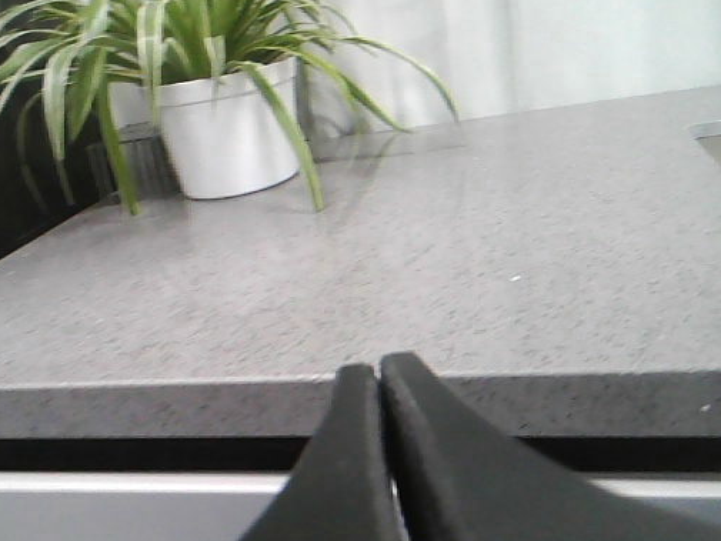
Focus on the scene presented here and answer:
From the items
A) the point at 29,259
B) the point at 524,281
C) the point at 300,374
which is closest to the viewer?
the point at 300,374

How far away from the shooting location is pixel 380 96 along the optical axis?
91.3 cm

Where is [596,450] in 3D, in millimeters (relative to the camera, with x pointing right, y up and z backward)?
(111, -85, -343)

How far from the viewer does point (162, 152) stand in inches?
31.36

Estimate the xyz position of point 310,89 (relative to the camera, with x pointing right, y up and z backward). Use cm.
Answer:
(-6.6, 23.7, -91.4)

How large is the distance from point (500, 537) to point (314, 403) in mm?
318

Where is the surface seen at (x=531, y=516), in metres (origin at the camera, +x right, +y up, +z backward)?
(0.015, -0.022, -0.065)

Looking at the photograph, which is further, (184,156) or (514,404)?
(184,156)

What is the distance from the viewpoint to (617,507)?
66 millimetres

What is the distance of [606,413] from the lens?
332 millimetres

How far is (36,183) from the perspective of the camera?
0.809 m

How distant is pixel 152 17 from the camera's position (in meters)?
0.638

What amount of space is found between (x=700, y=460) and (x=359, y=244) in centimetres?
28.5

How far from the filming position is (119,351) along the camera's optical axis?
441 millimetres

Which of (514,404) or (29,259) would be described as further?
(29,259)

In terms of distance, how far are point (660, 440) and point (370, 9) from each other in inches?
27.01

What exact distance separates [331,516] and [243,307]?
0.411 metres

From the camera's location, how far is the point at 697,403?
32.2 cm

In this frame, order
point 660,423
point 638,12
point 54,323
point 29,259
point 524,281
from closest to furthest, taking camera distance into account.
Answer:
point 660,423, point 524,281, point 54,323, point 29,259, point 638,12

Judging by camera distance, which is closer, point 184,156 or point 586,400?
point 586,400

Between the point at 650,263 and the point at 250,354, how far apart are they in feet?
0.799

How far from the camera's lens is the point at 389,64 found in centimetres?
89.4

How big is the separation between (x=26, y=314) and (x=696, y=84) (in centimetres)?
74.9
